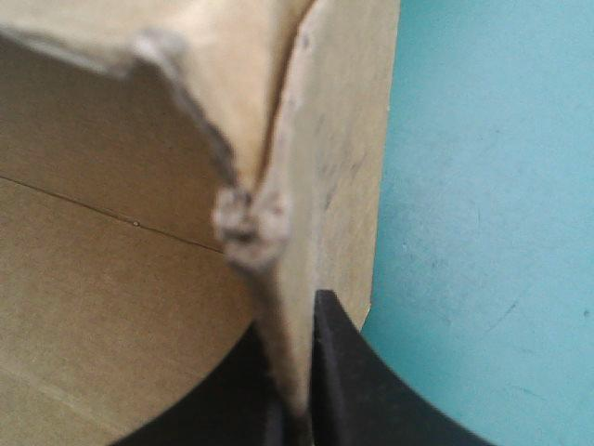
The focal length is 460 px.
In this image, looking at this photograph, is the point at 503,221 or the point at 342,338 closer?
the point at 342,338

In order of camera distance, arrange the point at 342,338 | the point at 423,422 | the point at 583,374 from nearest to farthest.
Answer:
the point at 423,422 → the point at 342,338 → the point at 583,374

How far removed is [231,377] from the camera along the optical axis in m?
0.08

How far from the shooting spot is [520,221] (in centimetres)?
27.6

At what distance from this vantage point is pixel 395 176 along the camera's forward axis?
298 mm

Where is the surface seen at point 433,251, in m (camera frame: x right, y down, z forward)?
(0.085, 0.031, 0.283)

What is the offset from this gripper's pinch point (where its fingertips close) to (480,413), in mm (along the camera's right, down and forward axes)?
(102, 87, 138)

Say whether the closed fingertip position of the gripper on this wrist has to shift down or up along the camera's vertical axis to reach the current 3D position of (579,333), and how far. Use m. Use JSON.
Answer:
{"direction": "down", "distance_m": 0.041}

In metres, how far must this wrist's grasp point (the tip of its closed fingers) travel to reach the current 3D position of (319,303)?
0.02

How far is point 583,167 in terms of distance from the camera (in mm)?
275

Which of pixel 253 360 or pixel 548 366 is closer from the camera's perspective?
pixel 253 360

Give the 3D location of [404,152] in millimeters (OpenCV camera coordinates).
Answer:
(71, -32, 300)

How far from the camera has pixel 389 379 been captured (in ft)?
0.26

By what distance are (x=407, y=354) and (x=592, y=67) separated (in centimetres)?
21.1

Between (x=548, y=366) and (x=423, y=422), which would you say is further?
(x=548, y=366)

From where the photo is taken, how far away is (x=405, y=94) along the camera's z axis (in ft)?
1.01

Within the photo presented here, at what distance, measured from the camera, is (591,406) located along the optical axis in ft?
0.82

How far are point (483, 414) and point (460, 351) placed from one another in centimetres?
3.5

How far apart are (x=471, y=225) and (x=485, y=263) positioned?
2.4cm

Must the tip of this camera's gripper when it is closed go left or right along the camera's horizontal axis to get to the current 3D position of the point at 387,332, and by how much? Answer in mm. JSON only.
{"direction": "right", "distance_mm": 54}

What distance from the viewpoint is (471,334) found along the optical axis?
0.27 meters

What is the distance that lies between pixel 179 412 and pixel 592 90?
1.019 feet

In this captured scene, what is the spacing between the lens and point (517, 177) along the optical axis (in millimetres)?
282

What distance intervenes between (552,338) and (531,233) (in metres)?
0.06

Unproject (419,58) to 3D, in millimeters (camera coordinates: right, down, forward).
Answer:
(83, -97, 312)

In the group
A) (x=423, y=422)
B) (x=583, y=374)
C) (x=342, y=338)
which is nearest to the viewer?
(x=423, y=422)

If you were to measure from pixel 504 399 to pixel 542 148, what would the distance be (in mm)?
149
